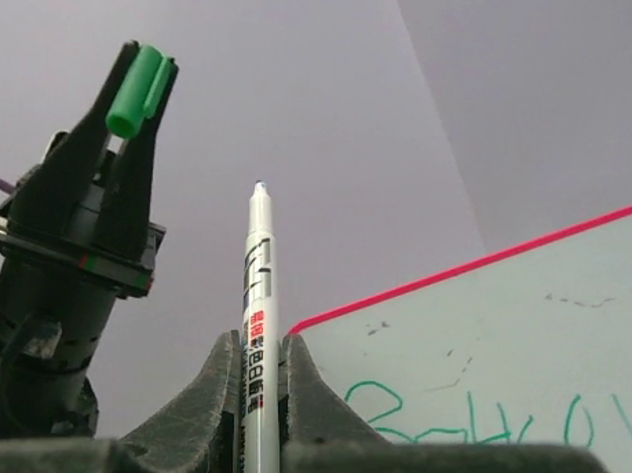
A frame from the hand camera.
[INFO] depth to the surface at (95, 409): 32.3 cm
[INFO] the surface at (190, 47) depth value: 77.2 cm
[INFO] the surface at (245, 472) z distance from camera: 9.7 cm
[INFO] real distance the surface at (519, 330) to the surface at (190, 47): 61.4 cm
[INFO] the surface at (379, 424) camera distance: 35.4 cm
